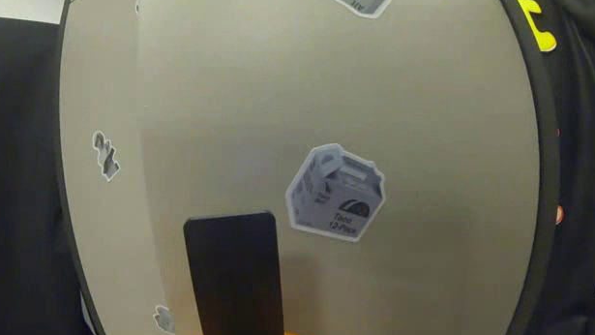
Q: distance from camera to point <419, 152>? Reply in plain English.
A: In this image, the depth of point <419, 152> is roughly 13.0 centimetres.
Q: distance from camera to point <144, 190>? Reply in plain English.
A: In this image, the depth of point <144, 190> is roughly 16.0 centimetres.
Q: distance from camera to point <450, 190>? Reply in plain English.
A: In this image, the depth of point <450, 190> is roughly 12.9 centimetres.
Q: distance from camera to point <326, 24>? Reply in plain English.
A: In this image, the depth of point <326, 24> is roughly 13.3 centimetres.
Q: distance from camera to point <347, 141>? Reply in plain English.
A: In this image, the depth of point <347, 141> is roughly 13.6 centimetres.
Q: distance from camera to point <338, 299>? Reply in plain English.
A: In this image, the depth of point <338, 299> is roughly 14.1 centimetres.
